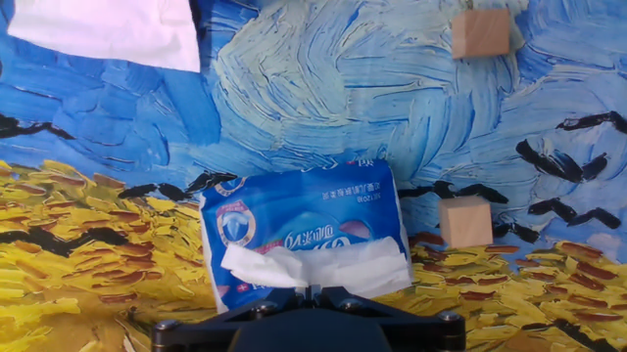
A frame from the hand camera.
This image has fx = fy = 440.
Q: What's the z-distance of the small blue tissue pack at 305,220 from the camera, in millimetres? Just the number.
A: 299
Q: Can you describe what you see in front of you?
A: I'm looking down at a surface printed like a painting, with a swirling blue sky, dark birds and a golden field. A blue packet of tissues with a white tissue sticking out lies in front of my black gripper. Two small wooden blocks sit to the right, and a white sheet of something like paper or cloth is at the top left.
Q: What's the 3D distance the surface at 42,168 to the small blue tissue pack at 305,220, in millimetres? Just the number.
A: 210
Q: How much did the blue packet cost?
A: I can't tell what it cost from this photo.
